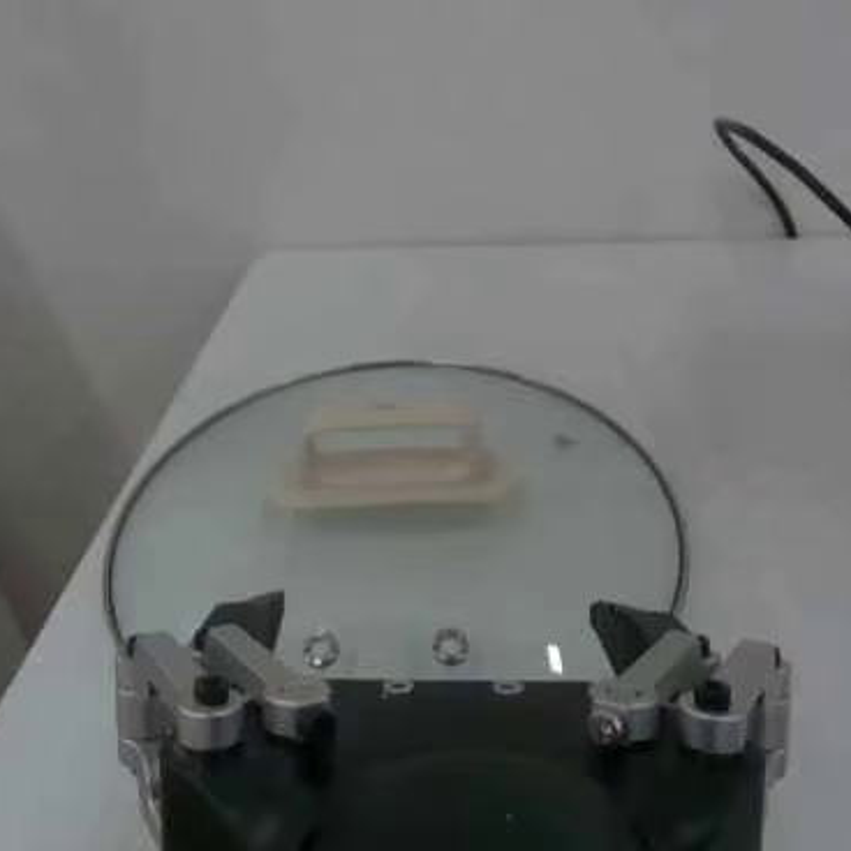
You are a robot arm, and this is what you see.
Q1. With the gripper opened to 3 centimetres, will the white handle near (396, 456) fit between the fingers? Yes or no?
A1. no

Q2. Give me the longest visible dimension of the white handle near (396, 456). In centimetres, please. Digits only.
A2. 9.3

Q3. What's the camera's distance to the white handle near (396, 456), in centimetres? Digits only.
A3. 36.2

